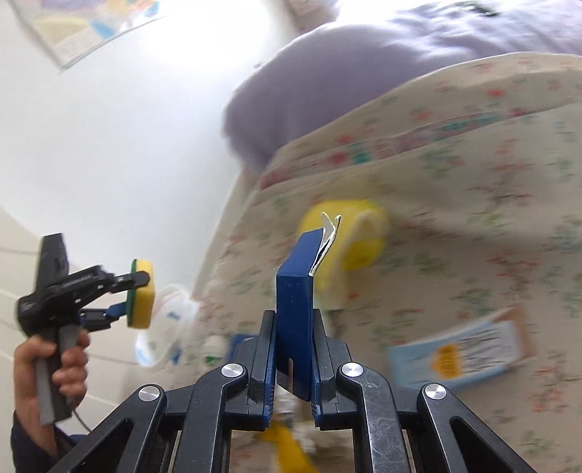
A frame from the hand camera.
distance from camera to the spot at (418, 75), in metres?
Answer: Roughly 0.141 m.
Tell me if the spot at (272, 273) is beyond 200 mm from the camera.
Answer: Yes.
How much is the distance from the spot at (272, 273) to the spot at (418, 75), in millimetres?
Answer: Roughly 271 mm.
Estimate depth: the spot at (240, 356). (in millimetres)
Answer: Roughly 83 mm.
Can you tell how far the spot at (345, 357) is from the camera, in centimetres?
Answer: Roughly 7.9 cm.
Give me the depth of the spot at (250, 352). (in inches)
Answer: Roughly 3.3 in.
